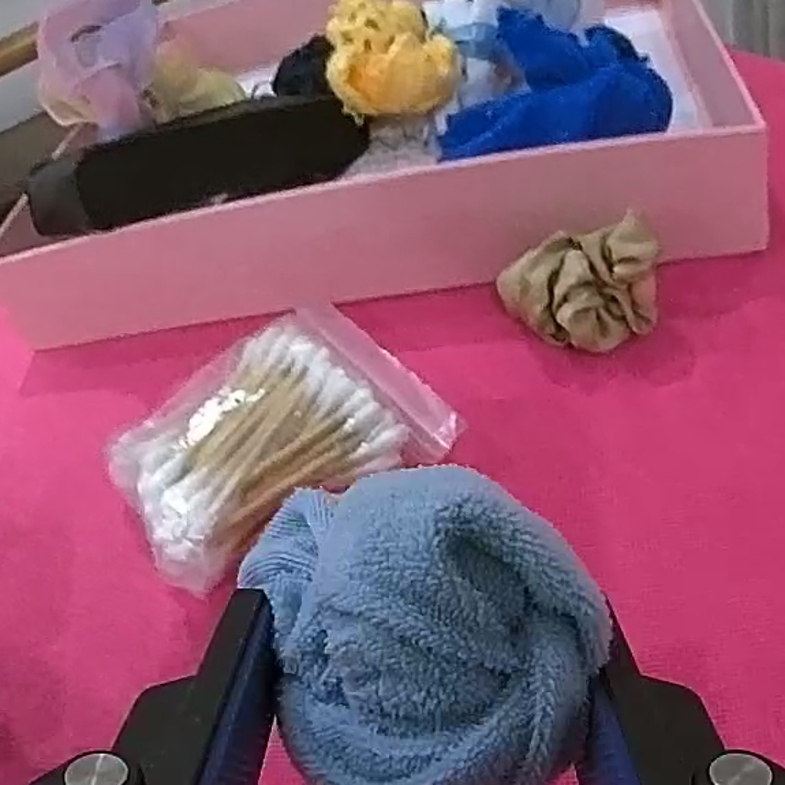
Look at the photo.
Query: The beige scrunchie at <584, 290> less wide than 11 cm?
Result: Yes
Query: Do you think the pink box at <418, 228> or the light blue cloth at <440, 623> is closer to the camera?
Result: light blue cloth
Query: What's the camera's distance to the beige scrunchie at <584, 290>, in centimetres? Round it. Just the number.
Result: 24
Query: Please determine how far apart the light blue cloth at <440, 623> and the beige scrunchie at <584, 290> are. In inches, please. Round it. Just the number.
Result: 6
